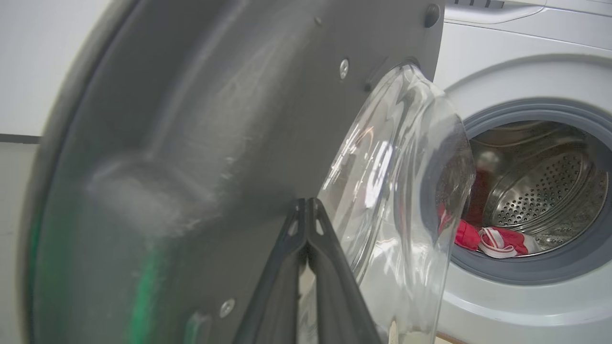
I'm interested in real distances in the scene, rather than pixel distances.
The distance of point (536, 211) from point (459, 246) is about 14 inches.
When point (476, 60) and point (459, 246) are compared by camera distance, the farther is point (459, 246).
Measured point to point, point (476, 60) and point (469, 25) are 2 inches apart.
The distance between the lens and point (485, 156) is 27 inches.
